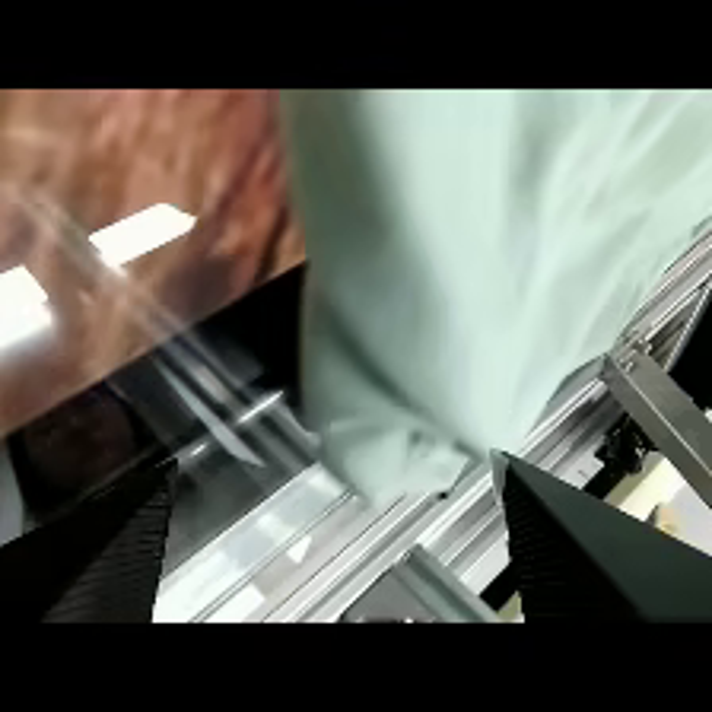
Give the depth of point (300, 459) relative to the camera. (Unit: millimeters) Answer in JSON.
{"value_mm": 277}
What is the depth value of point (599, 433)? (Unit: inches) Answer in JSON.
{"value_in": 22.0}
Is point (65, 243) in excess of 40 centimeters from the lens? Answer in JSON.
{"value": false}
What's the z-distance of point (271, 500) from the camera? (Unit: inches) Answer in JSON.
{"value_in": 10.5}
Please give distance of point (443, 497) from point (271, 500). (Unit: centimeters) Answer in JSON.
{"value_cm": 13.6}
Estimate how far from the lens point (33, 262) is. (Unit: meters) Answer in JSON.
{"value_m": 0.166}
